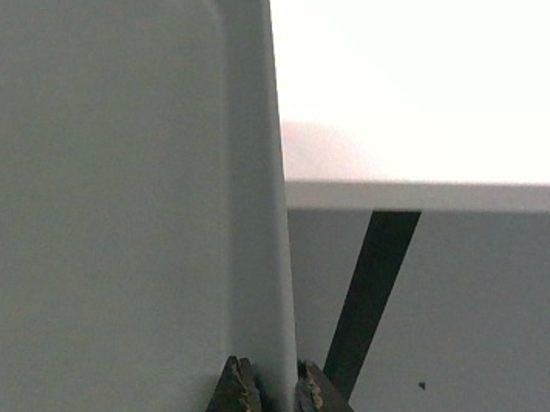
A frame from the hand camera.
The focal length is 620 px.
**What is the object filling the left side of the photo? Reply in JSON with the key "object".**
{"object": "smooth grey panel"}

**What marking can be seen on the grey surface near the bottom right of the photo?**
a small dark speck

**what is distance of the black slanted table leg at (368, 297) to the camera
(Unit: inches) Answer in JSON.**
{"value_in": 25.3}

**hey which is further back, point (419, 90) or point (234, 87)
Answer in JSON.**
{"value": "point (419, 90)"}

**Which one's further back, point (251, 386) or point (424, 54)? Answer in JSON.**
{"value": "point (424, 54)"}

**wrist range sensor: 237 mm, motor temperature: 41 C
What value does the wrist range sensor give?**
237 mm

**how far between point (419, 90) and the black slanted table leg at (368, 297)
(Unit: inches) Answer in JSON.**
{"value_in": 15.7}

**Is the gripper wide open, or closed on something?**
closed on the grey panel's edge

